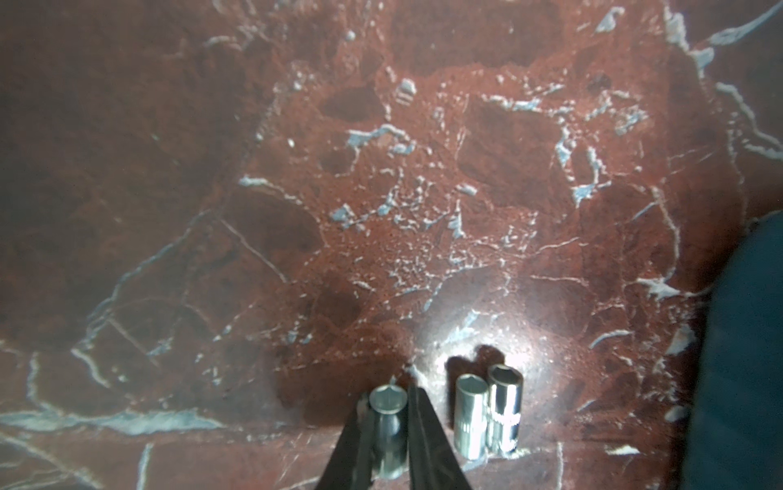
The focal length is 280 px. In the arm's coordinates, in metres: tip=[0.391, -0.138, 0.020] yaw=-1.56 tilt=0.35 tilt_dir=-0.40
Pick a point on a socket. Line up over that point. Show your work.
Socket: pixel (387, 433)
Spot straight below the gripper: (391, 399)
Offset right in the image ≈ -0.003 m
Offset up in the image ≈ -0.005 m
Image right, in the arm's axes = (cos(yaw), sin(yaw)) = (cos(-1.56), sin(-1.56)) = (0.011, -1.000)
Image up, in the arm's axes = (-sin(yaw), cos(yaw)) = (1.000, 0.011)
Move = offset right × image right + offset up × image up = -0.003 × (0.011, -1.000) + (-0.005) × (1.000, 0.011) = (-0.005, 0.003) m
Target = tip + move = (0.391, -0.138) + (-0.005, 0.003) = (0.386, -0.135) m
Length of the move = √((-0.005)² + 0.003²) = 0.006 m
Lined up to begin with (within 0.02 m)? 0.006 < 0.02, so yes
